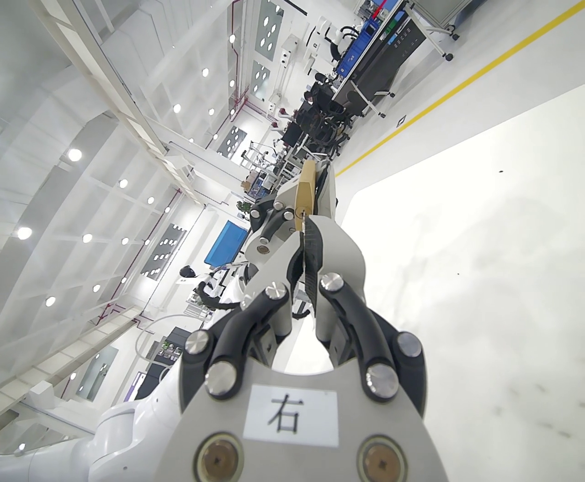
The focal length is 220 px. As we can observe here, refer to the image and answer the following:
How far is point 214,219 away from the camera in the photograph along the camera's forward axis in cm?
693.4

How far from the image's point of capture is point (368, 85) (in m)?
2.902

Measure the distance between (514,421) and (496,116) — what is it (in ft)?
5.625

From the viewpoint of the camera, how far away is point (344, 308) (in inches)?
3.13

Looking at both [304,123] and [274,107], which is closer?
[304,123]

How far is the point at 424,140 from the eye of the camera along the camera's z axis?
1853 millimetres

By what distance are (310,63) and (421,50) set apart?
6.637 feet

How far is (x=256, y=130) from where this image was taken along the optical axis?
23.131 ft

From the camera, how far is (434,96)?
6.642 ft

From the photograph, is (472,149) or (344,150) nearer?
(472,149)

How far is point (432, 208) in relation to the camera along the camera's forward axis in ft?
1.155

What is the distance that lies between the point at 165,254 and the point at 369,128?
21.598 feet

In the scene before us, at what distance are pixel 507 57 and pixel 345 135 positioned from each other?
3.310m

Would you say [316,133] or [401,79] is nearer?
[401,79]

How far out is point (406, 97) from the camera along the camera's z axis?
2.625 meters

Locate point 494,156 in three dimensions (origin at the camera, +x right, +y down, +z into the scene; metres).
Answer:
(0.272, -0.100, 0.286)

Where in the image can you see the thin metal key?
(303, 224)

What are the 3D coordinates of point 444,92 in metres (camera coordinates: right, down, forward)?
(1.330, -1.229, 1.890)
